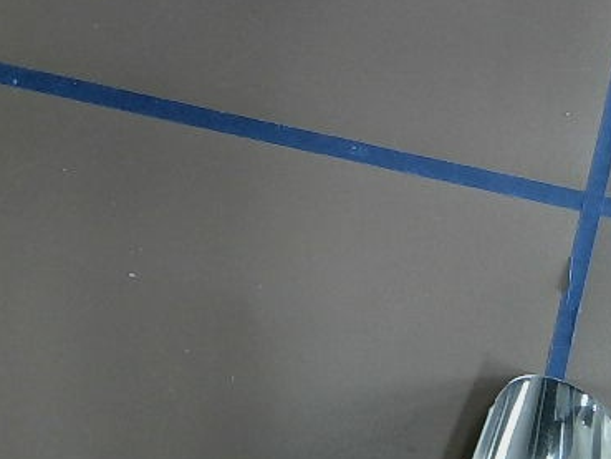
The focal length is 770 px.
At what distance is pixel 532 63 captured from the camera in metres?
0.37

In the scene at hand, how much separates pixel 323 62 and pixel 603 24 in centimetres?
14.2

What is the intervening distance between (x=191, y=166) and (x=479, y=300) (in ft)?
0.51

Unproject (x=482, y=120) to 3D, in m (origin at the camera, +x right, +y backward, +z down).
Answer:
(0.088, -0.370, -0.054)

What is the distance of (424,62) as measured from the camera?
0.37 m

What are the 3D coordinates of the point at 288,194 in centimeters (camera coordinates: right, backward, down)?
(-0.8, -37.7, -1.7)

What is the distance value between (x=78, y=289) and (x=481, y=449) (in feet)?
0.68

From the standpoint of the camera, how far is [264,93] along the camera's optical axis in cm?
37.3

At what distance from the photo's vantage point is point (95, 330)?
0.39 m

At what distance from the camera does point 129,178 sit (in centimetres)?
37.8

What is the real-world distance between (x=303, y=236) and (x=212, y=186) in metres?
0.05

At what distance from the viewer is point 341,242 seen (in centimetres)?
37.8

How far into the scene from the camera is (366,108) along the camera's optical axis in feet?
1.22

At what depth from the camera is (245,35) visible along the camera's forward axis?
37.1 cm

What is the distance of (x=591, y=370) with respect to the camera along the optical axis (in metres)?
0.38

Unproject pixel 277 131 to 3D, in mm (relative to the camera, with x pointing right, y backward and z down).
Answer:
(-14, -374, -48)

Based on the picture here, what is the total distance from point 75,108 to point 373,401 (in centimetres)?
20.3

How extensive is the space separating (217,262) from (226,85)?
0.283ft
